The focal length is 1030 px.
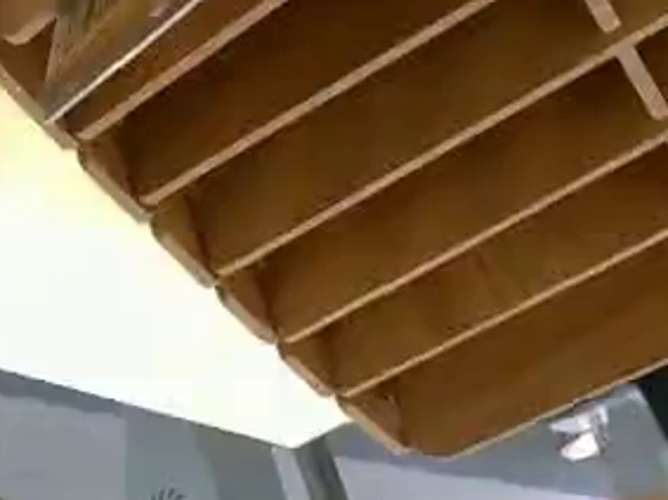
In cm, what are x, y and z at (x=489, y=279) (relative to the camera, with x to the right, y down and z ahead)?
(3.6, 0.8, 25.9)

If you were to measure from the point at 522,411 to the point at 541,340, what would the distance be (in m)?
0.019

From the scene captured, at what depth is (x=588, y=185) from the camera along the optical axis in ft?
0.831

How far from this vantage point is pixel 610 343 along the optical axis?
0.273 m

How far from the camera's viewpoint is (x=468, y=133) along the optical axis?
0.224m

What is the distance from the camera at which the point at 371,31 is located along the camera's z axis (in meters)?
0.211

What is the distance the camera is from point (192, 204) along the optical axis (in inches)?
9.70

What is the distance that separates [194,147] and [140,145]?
0.015 metres

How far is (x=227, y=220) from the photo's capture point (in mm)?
242

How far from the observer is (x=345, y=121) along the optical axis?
23.5 cm

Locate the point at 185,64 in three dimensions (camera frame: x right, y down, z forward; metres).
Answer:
(-0.030, -0.037, 0.202)

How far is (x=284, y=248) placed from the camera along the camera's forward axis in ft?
0.857

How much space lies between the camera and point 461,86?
22.6cm

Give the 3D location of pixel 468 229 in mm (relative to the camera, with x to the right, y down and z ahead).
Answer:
(29, -4, 243)
